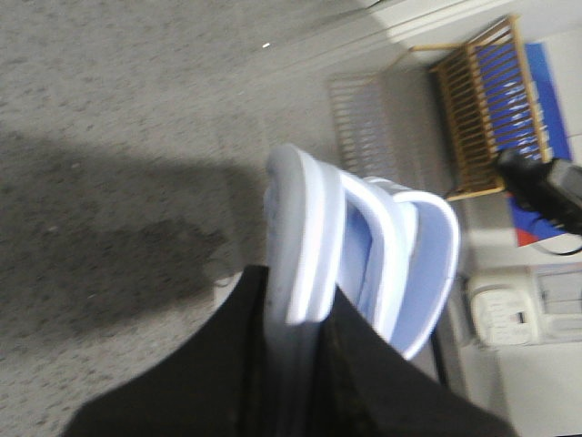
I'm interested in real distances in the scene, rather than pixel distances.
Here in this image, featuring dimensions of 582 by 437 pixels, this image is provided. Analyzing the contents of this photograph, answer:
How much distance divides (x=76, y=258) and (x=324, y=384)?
219 mm

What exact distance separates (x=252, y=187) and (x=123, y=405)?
0.373m

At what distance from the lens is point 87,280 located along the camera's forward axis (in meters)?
0.257

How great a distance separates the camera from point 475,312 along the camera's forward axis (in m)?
1.263

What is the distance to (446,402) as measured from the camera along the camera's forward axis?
6.1cm

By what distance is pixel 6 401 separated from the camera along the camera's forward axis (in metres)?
0.208

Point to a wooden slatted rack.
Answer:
(486, 101)

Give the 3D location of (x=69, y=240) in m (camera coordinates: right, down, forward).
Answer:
(-0.125, 0.024, 0.252)

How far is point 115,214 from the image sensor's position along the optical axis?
28.3cm

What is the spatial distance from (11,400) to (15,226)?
83mm

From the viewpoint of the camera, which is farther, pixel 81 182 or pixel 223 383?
pixel 81 182

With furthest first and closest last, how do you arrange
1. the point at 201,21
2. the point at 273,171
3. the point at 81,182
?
the point at 201,21 → the point at 81,182 → the point at 273,171

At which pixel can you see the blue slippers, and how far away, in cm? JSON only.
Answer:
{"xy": [400, 256], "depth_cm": 15.6}

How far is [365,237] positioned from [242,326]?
0.294ft

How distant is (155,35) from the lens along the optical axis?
0.352 m

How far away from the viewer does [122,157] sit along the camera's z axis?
297mm

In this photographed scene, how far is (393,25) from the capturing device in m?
1.136

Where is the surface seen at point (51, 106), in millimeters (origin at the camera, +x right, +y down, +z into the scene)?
(-138, -52, 259)

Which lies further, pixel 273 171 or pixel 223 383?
pixel 273 171
